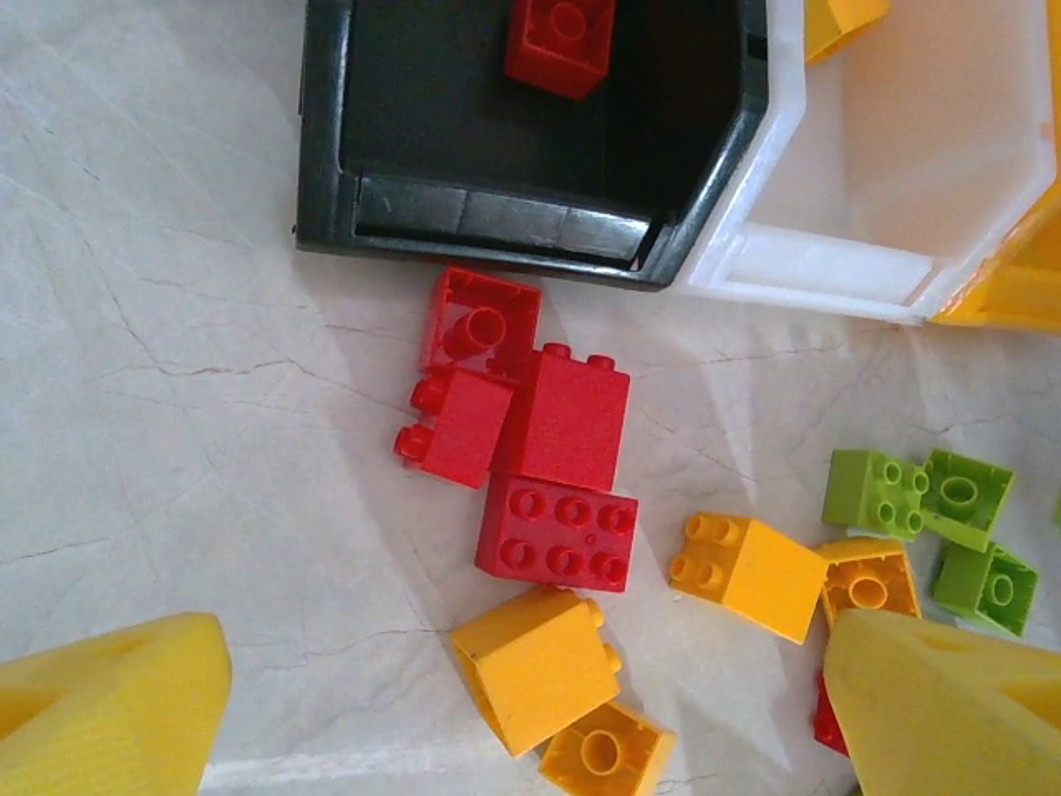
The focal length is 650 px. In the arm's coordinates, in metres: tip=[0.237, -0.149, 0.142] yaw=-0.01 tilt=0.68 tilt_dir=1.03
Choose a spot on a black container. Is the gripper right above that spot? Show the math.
Black container: pixel (496, 214)
Going straight down, the gripper lands at: (374, 554)
Gap right in the image ≈ 0.026 m
Gap up in the image ≈ 0.100 m
Image right, in the arm's axes = (cos(yaw), sin(yaw)) = (cos(-0.01), sin(-0.01)) = (1.000, -0.010)
Image up, in the arm's axes = (-sin(yaw), cos(yaw)) = (0.010, 1.000)
Move = gap right · image right + gap up · image up = 0.026 · (1.000, -0.010) + 0.100 · (0.010, 1.000) = (0.027, 0.100) m
Target = tip + move = (0.237, -0.149) + (0.027, 0.100) = (0.264, -0.049) m
Length of the move = √(0.027² + 0.100²) = 0.104 m
Lined up (within 0.02 m)? 0.104 ≥ 0.02, so no
